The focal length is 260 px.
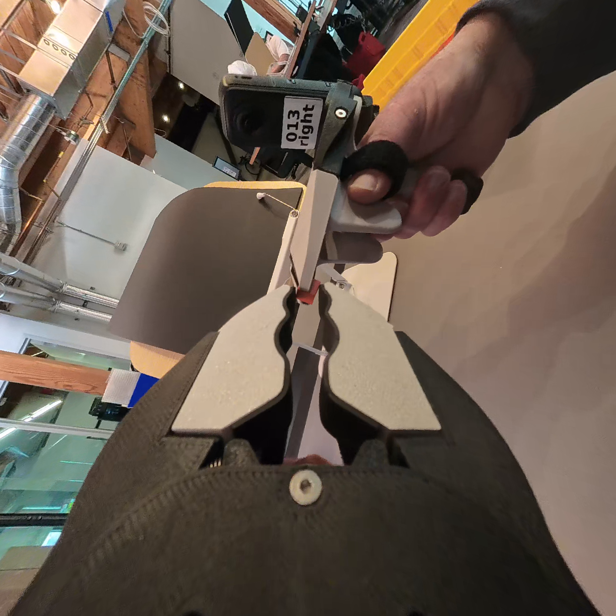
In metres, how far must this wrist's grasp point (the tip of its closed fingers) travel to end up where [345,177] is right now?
0.070

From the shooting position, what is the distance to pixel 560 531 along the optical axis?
17.6 cm

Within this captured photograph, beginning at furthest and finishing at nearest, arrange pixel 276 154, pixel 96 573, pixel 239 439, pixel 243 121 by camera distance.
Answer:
pixel 276 154 > pixel 243 121 > pixel 239 439 > pixel 96 573

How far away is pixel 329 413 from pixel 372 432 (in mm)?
13

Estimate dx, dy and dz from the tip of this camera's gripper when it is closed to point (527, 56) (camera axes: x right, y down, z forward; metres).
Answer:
(0.132, -0.140, 0.012)

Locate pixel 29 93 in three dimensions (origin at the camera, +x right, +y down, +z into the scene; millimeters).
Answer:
(-2601, -2004, 2415)

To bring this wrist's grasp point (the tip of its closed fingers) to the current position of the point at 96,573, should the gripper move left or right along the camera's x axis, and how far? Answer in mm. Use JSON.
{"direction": "left", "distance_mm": 32}

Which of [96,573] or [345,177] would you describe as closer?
[96,573]

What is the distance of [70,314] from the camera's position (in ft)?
11.721

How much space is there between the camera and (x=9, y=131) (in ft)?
7.572

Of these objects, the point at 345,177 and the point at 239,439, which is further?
the point at 345,177

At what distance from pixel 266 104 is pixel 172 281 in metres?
0.318

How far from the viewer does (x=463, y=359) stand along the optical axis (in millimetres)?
272

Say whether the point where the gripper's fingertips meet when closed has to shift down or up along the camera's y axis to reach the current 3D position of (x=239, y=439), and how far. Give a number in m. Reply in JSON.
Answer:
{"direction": "down", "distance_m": 0.043}

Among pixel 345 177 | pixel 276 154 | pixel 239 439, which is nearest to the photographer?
pixel 239 439

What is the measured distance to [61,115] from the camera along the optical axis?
261.7 cm

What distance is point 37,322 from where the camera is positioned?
9.933 feet

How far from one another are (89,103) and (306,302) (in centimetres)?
522.9

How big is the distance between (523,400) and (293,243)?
0.233 metres

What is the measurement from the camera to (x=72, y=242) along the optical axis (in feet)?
12.223

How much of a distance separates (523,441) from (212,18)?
748.8cm

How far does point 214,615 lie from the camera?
0.036 metres

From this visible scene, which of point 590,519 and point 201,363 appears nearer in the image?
point 201,363

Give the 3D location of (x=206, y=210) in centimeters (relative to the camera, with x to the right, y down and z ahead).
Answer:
(-17.6, -16.9, 44.6)

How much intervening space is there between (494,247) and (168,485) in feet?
1.124

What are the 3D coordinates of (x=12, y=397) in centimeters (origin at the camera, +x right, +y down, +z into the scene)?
(-395.3, 119.2, 346.0)

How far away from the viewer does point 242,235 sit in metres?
0.401
